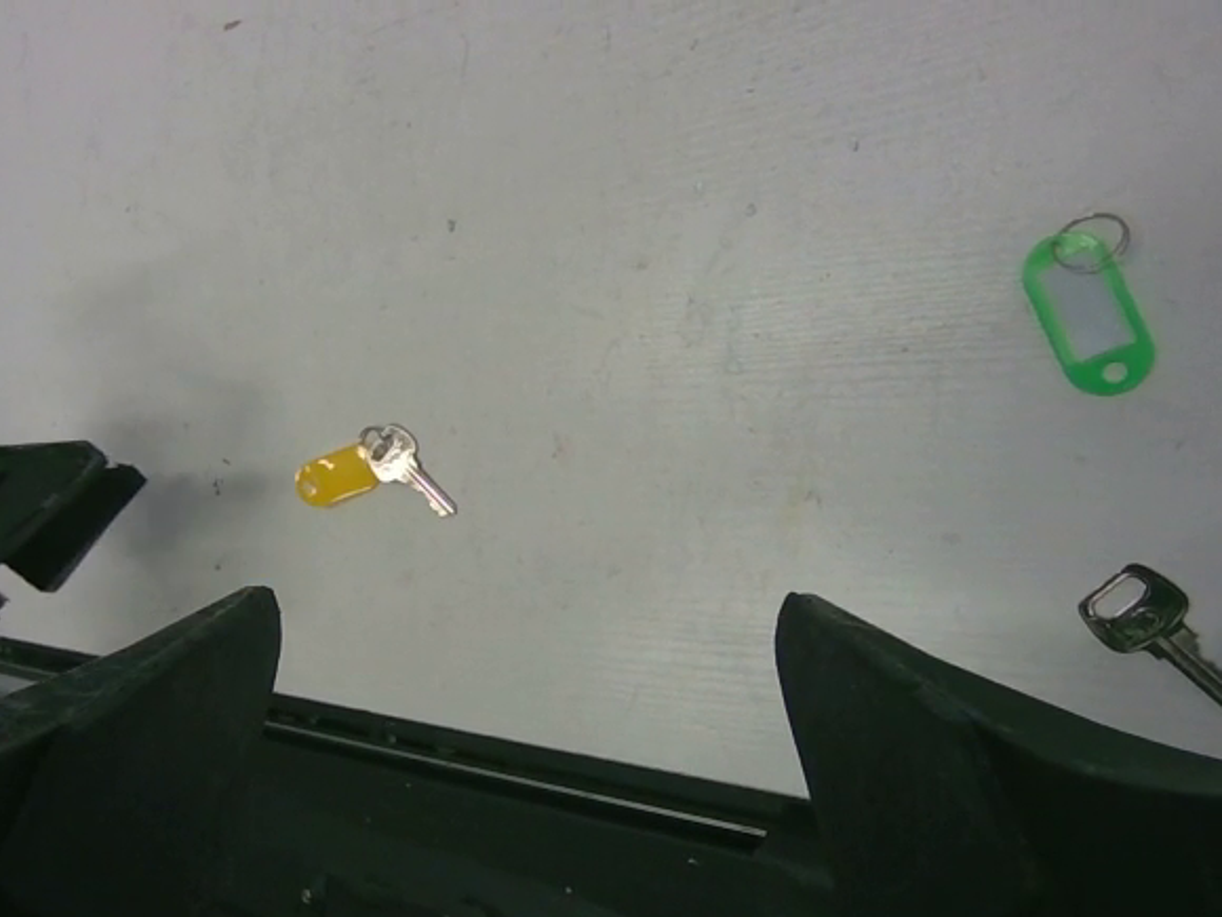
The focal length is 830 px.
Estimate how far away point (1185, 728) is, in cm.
23.1
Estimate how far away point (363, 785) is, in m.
0.404
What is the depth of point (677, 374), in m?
0.305
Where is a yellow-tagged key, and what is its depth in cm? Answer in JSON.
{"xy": [340, 475], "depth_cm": 39.4}
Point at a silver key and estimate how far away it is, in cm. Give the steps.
Pixel: (1134, 612)
Opposite edges: (1150, 654), (1182, 592)
Size in pixels = sqrt((1182 - 1150)^2 + (654 - 592)^2) = 70 px
True size ≈ 1.9 cm
Distance = focal length * true size / size in pixels = 830 * 1.9 / 70 = 22.5 cm
